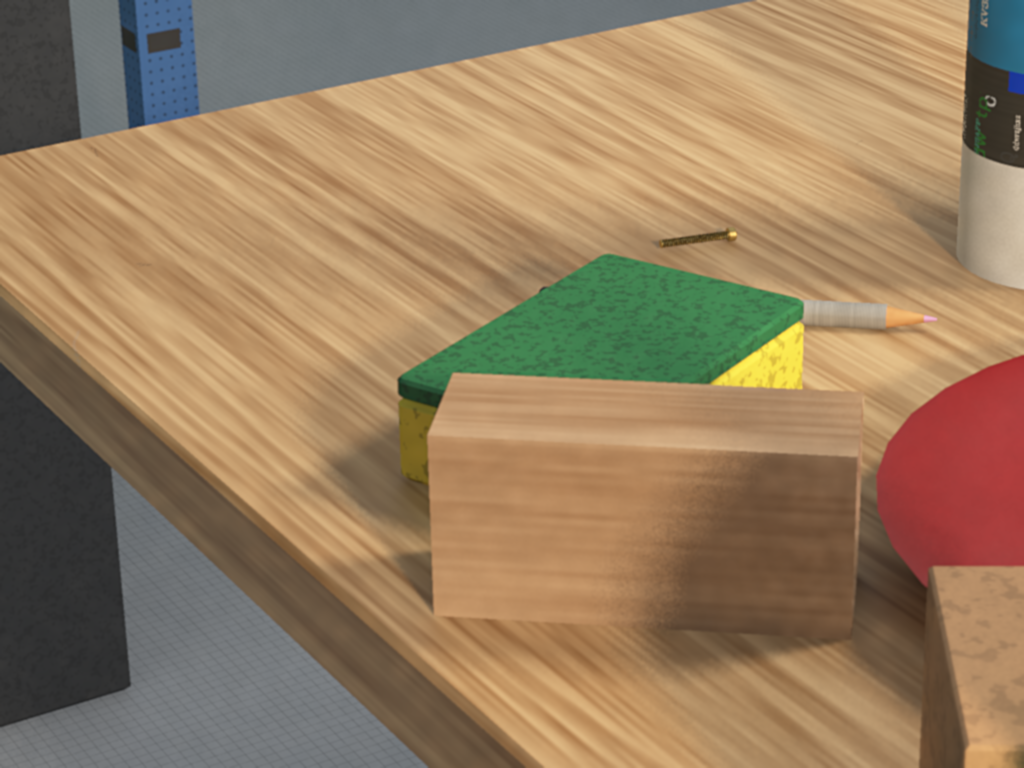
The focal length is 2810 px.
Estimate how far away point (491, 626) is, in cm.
69.7
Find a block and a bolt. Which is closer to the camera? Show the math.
Block: at (646, 504), depth ≈ 68.0 cm
Bolt: at (700, 238), depth ≈ 91.8 cm
Compare the depths: 68.0 < 91.8
Answer: block
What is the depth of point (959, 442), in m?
0.751
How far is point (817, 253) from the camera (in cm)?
91.2
